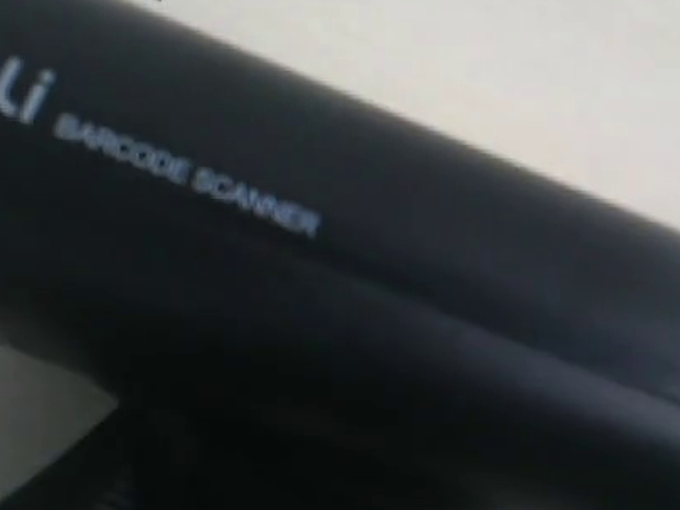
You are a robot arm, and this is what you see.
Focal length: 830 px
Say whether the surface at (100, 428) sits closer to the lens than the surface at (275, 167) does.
Nope.
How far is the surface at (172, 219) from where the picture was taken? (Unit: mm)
77mm.
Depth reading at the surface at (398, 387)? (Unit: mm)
79mm.
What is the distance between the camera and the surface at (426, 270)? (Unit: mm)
78mm.
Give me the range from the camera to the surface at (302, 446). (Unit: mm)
87mm.
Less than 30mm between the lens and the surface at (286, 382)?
Nope.
